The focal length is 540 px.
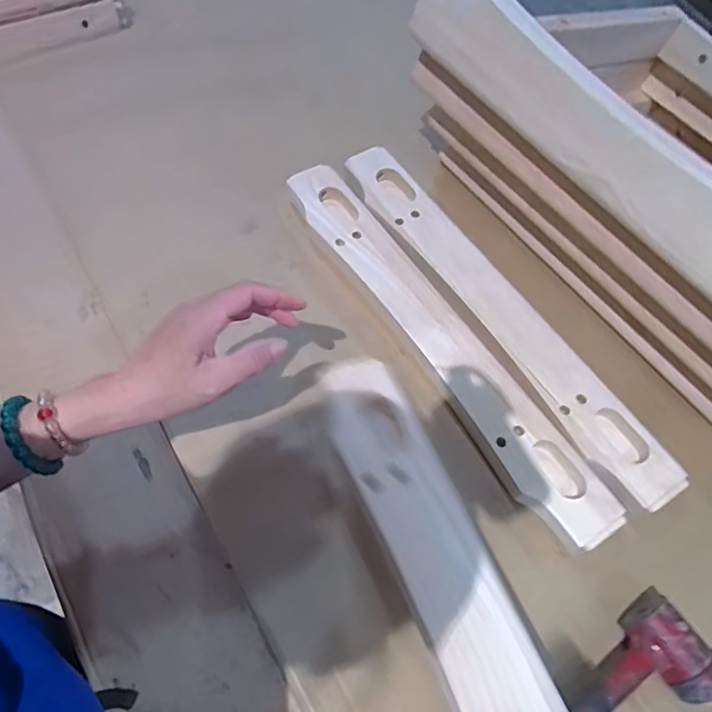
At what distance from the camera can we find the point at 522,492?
0.482 metres

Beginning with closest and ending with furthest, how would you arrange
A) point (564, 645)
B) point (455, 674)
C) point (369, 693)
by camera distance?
point (455, 674)
point (369, 693)
point (564, 645)

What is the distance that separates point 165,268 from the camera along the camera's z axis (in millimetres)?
642

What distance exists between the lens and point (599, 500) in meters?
0.478

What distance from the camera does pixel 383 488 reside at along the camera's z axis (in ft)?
1.303

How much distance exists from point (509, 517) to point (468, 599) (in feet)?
0.532

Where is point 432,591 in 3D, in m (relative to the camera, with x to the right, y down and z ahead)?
(0.050, 0.156, 0.351)

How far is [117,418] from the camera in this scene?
0.344 metres

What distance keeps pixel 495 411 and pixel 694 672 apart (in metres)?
0.248

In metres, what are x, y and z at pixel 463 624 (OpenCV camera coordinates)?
(0.068, 0.170, 0.334)

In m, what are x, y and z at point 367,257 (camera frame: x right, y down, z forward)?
(0.011, -0.106, 0.592)

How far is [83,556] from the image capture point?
0.434 metres

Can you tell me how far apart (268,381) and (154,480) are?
0.453 ft

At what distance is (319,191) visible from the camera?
2.081 ft

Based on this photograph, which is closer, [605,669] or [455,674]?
[455,674]

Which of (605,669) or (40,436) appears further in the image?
(605,669)

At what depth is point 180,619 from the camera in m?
0.419

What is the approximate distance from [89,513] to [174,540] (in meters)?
0.078

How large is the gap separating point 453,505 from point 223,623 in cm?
20.9

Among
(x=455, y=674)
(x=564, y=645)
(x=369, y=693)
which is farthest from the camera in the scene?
(x=564, y=645)

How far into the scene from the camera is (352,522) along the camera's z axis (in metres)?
0.455

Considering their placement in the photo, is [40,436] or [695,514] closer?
[40,436]
